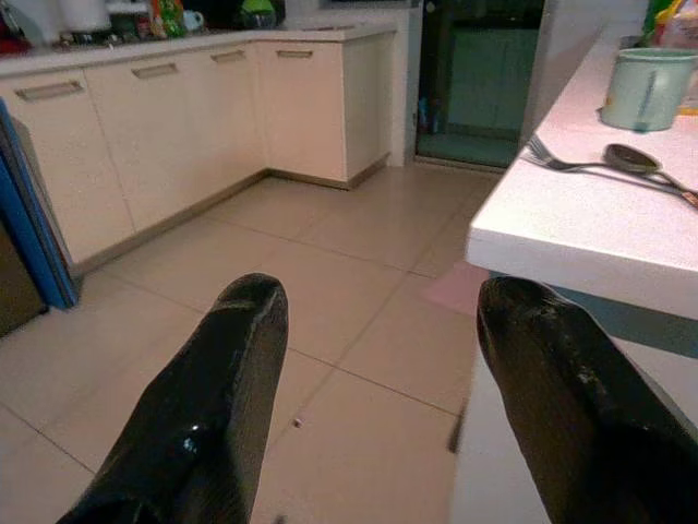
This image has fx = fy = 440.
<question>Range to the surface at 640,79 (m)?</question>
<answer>0.480 m</answer>
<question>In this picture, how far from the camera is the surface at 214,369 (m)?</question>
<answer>0.065 m</answer>
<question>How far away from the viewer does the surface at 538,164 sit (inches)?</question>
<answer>16.5 in</answer>
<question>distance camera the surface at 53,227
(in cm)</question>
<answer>148.2 cm</answer>
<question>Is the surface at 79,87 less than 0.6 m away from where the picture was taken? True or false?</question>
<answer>false</answer>
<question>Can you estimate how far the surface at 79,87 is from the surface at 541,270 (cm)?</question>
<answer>162.7 cm</answer>
